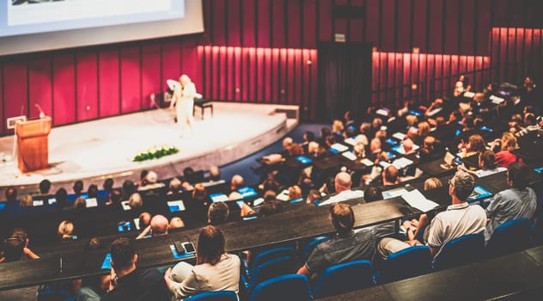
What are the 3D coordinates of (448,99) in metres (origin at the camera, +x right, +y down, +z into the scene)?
(3.19, -0.93, 12.22)

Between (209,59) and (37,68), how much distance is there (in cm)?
447

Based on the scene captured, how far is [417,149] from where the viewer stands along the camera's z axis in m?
9.06

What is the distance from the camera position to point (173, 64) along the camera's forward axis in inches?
618

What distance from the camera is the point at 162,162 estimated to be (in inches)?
448

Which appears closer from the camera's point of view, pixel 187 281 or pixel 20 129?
pixel 187 281

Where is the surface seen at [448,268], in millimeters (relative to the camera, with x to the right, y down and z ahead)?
(1131, 753, 4305)

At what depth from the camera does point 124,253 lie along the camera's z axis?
376 centimetres

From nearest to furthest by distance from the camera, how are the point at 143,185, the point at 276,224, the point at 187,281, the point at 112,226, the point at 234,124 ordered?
the point at 187,281 < the point at 276,224 < the point at 112,226 < the point at 143,185 < the point at 234,124

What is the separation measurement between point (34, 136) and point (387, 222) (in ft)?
22.2

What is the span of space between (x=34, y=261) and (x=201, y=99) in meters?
10.1

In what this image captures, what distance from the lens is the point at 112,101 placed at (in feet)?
48.1

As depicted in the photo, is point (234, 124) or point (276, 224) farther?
point (234, 124)

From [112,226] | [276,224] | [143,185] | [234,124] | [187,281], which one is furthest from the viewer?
[234,124]

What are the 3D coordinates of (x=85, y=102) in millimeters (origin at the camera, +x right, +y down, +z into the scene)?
(-3908, -1002, 14188)

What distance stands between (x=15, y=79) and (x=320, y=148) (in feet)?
21.0

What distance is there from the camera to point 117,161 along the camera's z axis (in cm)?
1129

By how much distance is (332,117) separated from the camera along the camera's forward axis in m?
16.0

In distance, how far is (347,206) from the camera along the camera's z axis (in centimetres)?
436

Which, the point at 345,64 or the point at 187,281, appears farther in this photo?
the point at 345,64

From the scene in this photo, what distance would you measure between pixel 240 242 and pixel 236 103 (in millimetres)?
11897

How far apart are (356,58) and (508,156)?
8.86 m

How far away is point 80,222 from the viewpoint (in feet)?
22.8
